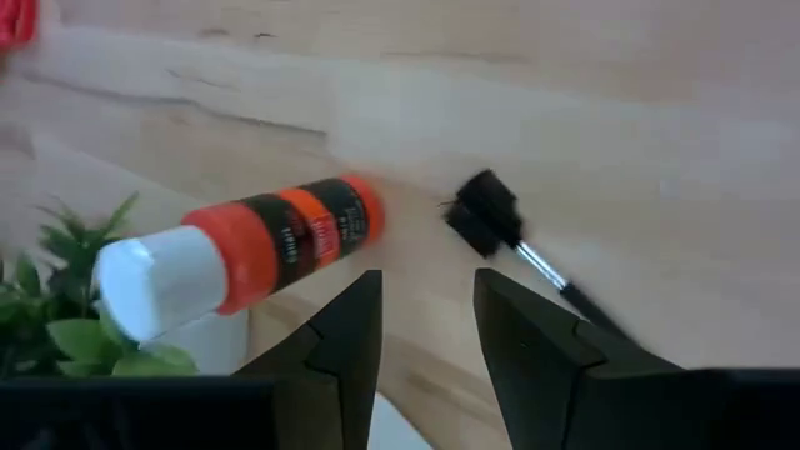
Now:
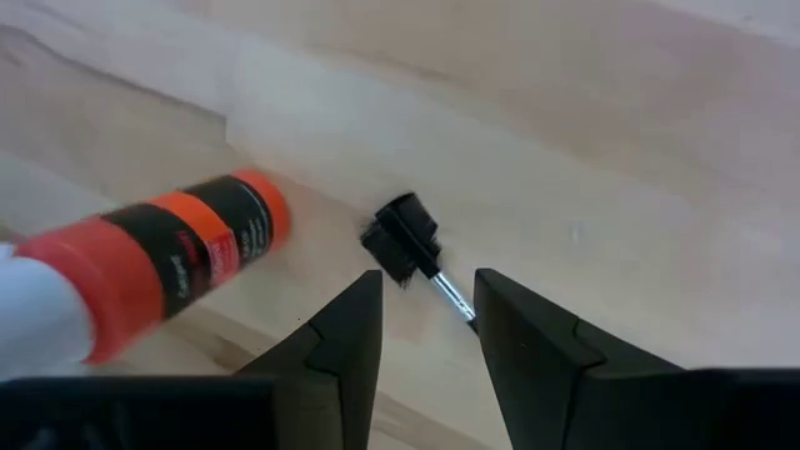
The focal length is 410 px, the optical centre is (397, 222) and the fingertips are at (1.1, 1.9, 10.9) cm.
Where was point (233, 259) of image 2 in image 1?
[334, 238]
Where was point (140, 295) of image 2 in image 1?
[260, 257]
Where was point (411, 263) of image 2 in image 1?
[495, 236]
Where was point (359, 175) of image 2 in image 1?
[440, 162]
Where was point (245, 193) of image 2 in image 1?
[345, 188]
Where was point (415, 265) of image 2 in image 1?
[499, 238]
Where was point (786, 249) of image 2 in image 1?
out of view
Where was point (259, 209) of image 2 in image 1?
[355, 200]
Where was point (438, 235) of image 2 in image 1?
[518, 207]
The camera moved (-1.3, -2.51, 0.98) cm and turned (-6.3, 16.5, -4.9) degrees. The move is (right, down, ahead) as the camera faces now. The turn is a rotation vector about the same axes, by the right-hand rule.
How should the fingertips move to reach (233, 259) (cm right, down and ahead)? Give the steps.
In image 1: (334, 238)
Lens distortion: small
With the camera's turn undone = (334, 238) rotated by (6.3, -16.5, 4.9) degrees = (204, 181)
Disparity in y = 181 - 259 = -78 px
Pixels from centre = 181 - 222 = -41 px
Depth = (focal length * move down - pixels from centre * move ahead) / disparity = (410 * (-2.51) - (-41) * 0.98) / (-78) = (-1029.1 - (-40.18)) / (-78) = -988.92 / (-78) = 12.7 cm
Right of the camera = (x - centre x) * depth / focal length = (233 - 397) * 12.7 / 410 = -5.1 cm
Down from the camera = (y - centre y) * depth / focal length = (259 - 222) * 12.7 / 410 = 1.1 cm
Offset = (right, down, depth) - fingertips = (-5.1, 1.1, 12.7) - (1.1, 1.9, 10.9) = (-6.2, -0.8, 1.8) cm
Between the fingers? no
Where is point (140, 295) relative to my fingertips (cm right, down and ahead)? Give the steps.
In image 1: (260, 257)
Lens distortion: small
With the camera's turn undone = (260, 257) rotated by (6.3, -16.5, 4.9) degrees = (110, 194)
Disparity in y = 194 - 295 = -101 px
Pixels from centre = 194 - 222 = -28 px
Depth = (focal length * move down - pixels from centre * move ahead) / disparity = (410 * (-2.51) - (-28) * 0.98) / (-101) = (-1029.1 - (-27.44)) / (-101) = -1001.66 / (-101) = 9.9 cm
Right of the camera = (x - centre x) * depth / focal length = (140 - 397) * 9.9 / 410 = -6.2 cm
Down from the camera = (y - centre y) * depth / focal length = (295 - 222) * 9.9 / 410 = 1.8 cm
Offset = (right, down, depth) - fingertips = (-6.2, 1.8, 9.9) - (1.1, 1.9, 10.9) = (-7.3, -0.1, -1.0) cm
Between the fingers? no
